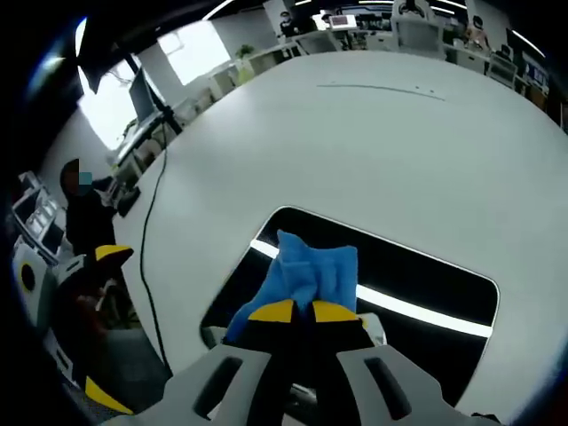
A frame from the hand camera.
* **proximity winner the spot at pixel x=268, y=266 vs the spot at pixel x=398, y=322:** spot at pixel x=398, y=322
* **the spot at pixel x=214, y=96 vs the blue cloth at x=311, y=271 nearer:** blue cloth at x=311, y=271
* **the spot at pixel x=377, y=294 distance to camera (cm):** 11.5
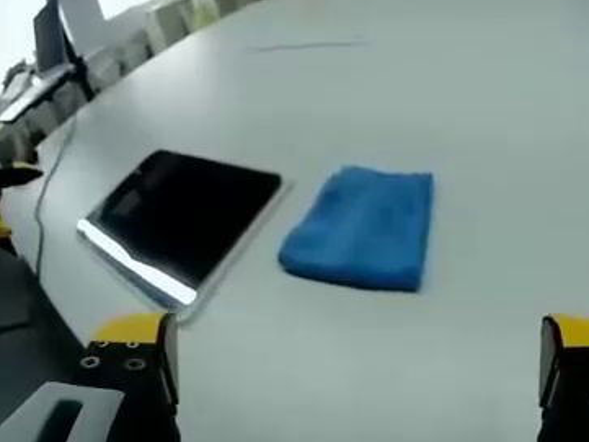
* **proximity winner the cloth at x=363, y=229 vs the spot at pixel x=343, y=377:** spot at pixel x=343, y=377
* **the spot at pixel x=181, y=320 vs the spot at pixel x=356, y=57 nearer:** spot at pixel x=181, y=320
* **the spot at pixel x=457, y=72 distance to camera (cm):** 37.3
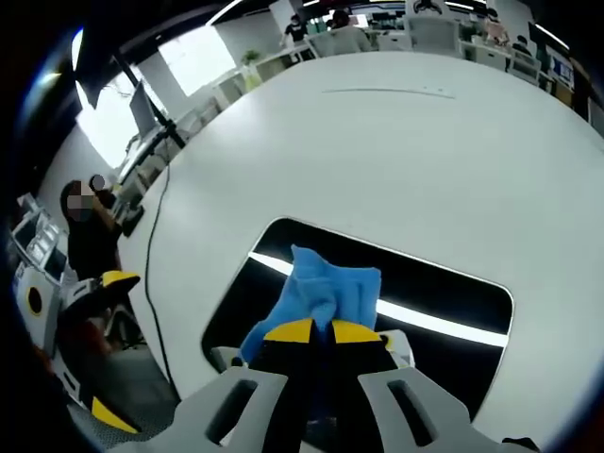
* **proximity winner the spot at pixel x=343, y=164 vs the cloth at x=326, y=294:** cloth at x=326, y=294
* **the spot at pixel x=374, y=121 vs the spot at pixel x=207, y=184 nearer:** spot at pixel x=374, y=121
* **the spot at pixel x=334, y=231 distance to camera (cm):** 16.6
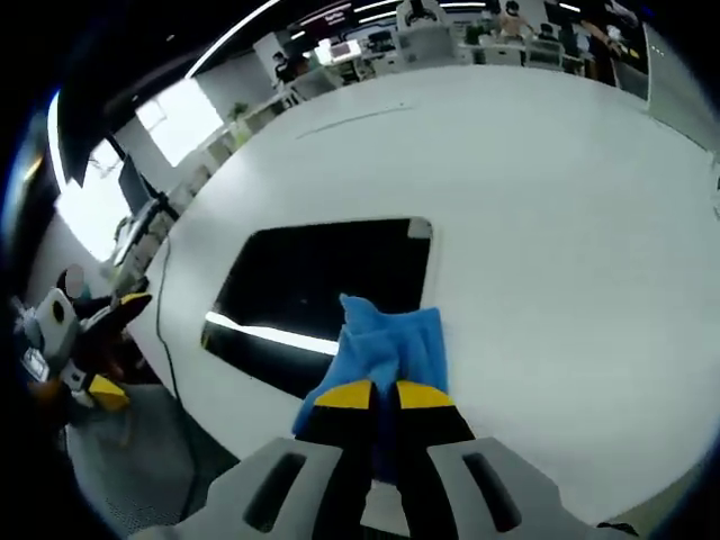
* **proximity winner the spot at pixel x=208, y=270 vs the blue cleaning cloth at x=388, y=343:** blue cleaning cloth at x=388, y=343
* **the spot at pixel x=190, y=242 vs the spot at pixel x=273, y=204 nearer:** spot at pixel x=273, y=204
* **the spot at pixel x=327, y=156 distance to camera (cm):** 34.6
